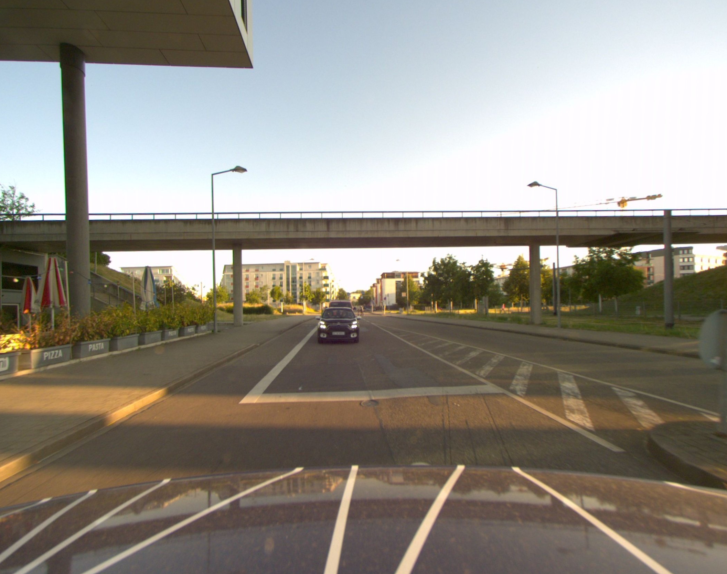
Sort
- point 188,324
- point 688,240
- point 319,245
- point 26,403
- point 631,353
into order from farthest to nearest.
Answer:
point 688,240 → point 319,245 → point 188,324 → point 631,353 → point 26,403

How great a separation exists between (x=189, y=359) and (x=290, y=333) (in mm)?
8896

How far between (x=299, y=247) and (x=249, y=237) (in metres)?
3.65

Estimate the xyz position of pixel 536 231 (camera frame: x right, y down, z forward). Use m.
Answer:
(11.19, -3.54, 20.98)

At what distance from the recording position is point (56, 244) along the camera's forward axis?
18910 millimetres

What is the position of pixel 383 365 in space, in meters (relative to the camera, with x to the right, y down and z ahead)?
(0.54, 2.17, 8.48)

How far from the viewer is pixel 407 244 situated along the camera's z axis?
22267mm

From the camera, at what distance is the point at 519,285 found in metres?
58.0

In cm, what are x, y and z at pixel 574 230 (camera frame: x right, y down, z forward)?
(1377, -363, 2116)

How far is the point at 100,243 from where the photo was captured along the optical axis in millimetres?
19233

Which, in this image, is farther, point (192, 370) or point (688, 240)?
point (688, 240)

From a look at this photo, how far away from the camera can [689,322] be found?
2214 cm

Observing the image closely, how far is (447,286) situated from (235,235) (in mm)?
27460

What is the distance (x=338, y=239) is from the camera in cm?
2002

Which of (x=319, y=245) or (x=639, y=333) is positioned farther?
(x=319, y=245)

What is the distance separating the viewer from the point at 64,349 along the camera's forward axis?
748cm

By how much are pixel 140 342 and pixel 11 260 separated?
17.6 metres

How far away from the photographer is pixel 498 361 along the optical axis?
353 inches

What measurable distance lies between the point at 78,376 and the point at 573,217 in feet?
84.3

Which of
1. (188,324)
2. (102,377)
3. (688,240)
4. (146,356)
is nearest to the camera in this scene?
(102,377)

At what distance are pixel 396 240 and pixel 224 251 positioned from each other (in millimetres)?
12492

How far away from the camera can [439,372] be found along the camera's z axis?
753cm

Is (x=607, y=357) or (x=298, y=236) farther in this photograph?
(x=298, y=236)
